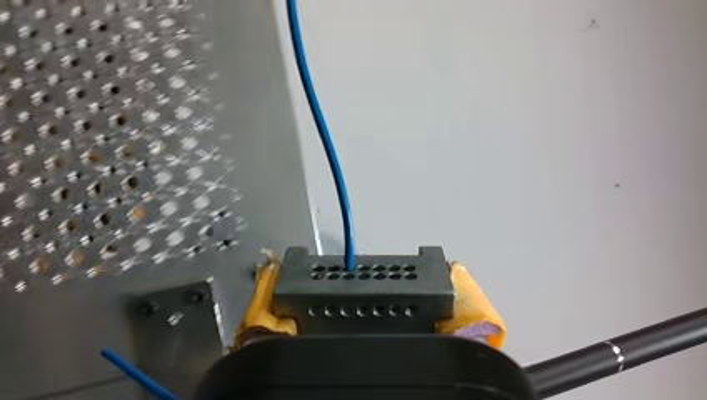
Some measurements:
[INFO] measured depth of pixel [29, 57] (centimeters): 30.8
[INFO] measured depth of pixel [122, 300] (centimeters): 32.1
[INFO] measured depth of pixel [205, 140] (centimeters): 33.5
